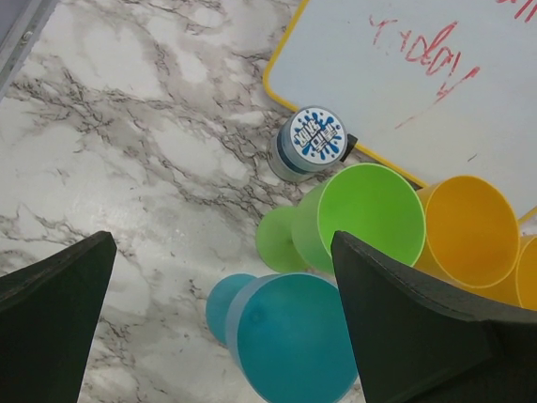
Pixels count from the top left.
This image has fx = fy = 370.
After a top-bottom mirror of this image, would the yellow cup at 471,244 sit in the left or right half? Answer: right
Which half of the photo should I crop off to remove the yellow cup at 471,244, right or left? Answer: right
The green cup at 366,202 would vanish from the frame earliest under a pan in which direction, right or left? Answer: left
